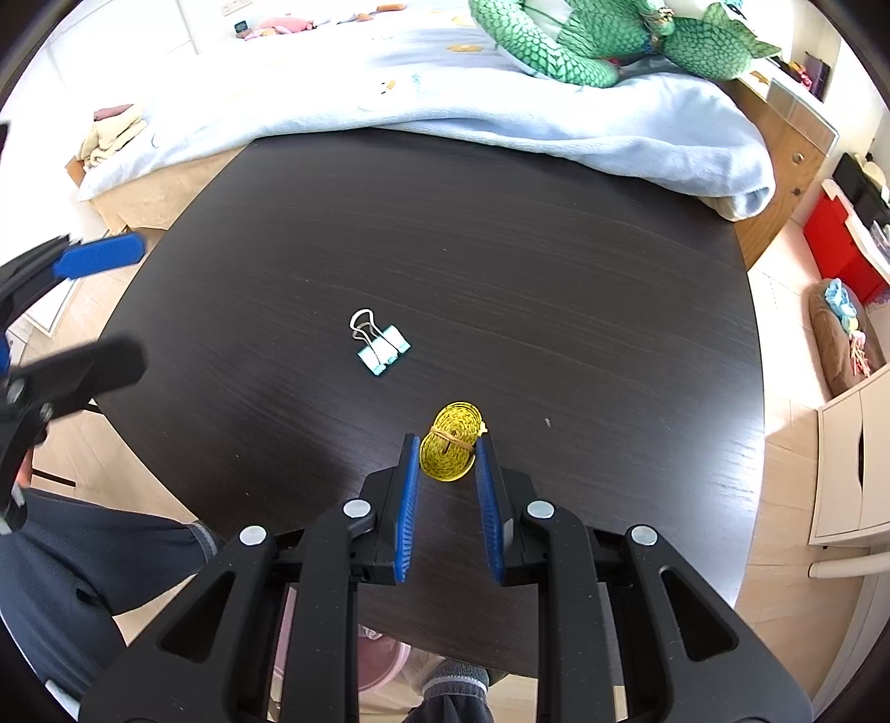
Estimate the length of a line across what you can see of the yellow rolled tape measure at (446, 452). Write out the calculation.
Real span ≈ 3.1 cm
Edges: (439, 480), (461, 401)
Apparent span = sqrt((461 - 439)^2 + (480 - 401)^2) = 82 px
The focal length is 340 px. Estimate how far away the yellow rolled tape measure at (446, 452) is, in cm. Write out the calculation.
Depth = focal length * real span / apparent span = 340 * 3.1 / 82 = 12.9 cm
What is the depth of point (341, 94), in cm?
30.1
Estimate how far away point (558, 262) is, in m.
0.21
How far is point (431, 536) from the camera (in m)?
0.15
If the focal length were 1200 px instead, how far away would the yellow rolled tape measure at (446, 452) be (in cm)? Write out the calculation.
Depth = focal length * real span / apparent span = 1200 * 3.1 / 82 = 45.4 cm
